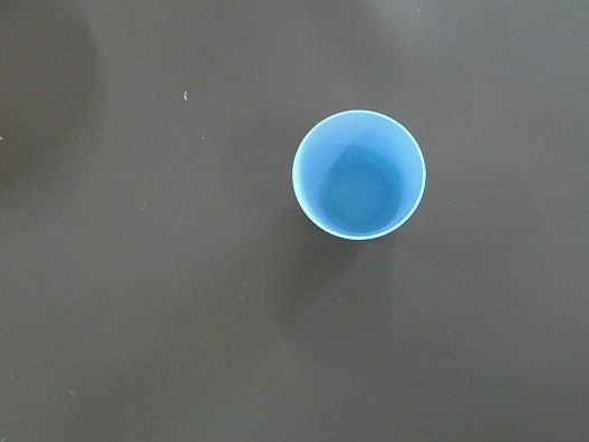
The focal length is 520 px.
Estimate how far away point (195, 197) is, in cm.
38.4
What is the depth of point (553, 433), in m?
0.351
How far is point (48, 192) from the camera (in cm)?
38.8
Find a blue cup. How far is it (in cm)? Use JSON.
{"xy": [357, 167], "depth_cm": 38.2}
